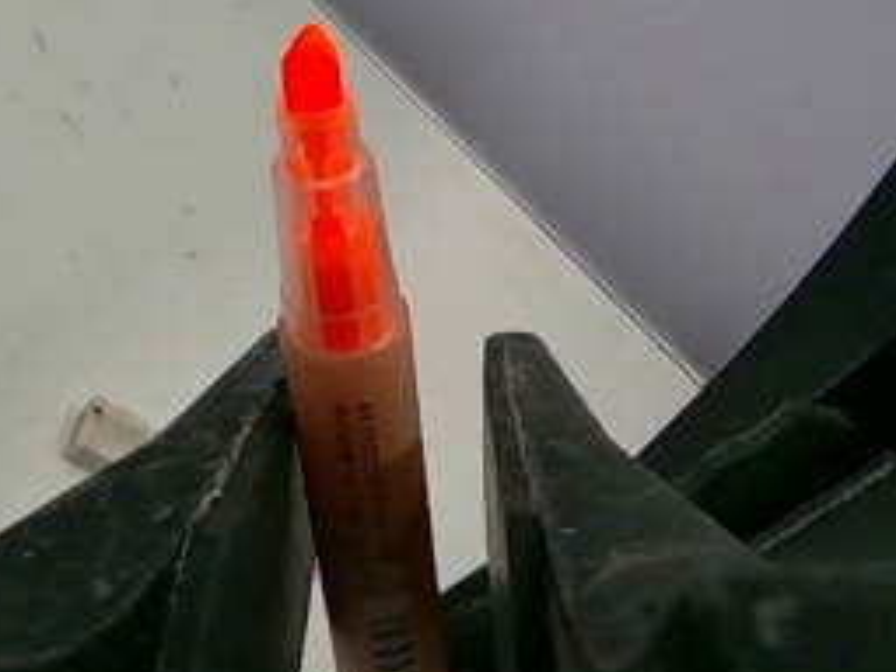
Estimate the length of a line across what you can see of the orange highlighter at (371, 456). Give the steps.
Actual size ≈ 1.0 cm
Opposite edges: (303, 465), (421, 450)
Size in pixels = sqrt((421 - 303)^2 + (465 - 450)^2) = 119 px
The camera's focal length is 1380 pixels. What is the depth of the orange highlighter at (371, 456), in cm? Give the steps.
Distance from the camera = focal length * actual size / size in pixels = 1380 * 1.0 / 119 = 11.6 cm
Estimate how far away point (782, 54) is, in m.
0.670
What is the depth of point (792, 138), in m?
0.684
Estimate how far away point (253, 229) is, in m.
0.558
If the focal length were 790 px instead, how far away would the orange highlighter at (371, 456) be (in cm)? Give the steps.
Distance from the camera = focal length * actual size / size in pixels = 790 * 1.0 / 119 = 6.6 cm
